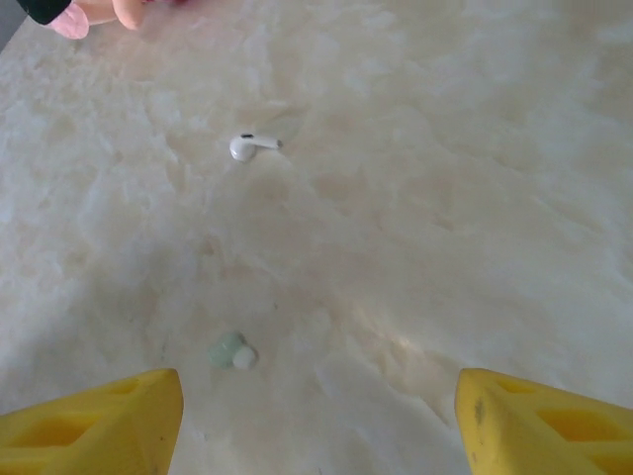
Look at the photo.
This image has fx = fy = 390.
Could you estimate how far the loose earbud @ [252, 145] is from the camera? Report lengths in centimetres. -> About 25.5cm from the camera.
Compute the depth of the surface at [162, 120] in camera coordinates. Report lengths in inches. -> Estimated at 11.7in.
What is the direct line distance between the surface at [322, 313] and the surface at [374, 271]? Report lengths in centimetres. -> Around 3.6cm.
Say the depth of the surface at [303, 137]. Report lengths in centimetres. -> Approximately 24.8cm.
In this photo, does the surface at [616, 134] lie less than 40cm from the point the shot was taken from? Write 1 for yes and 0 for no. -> 1
